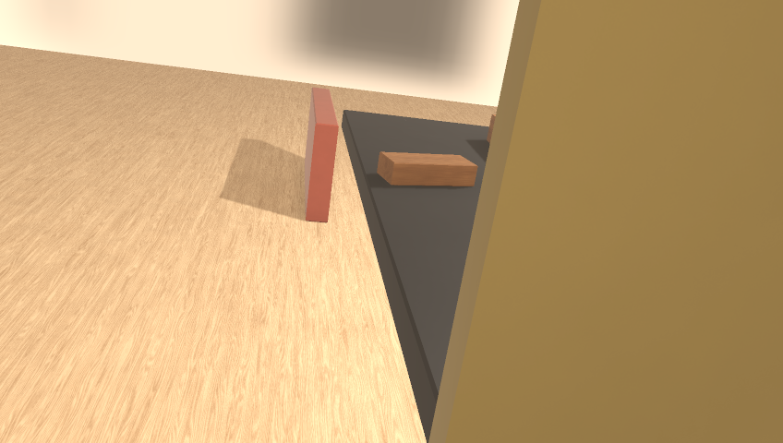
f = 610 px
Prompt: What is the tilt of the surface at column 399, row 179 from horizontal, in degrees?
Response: 89°.

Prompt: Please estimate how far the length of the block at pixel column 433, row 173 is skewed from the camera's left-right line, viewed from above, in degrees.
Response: 22°.

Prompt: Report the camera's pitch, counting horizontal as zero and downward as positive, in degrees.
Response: 20°.

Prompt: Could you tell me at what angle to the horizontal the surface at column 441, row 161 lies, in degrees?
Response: 2°.

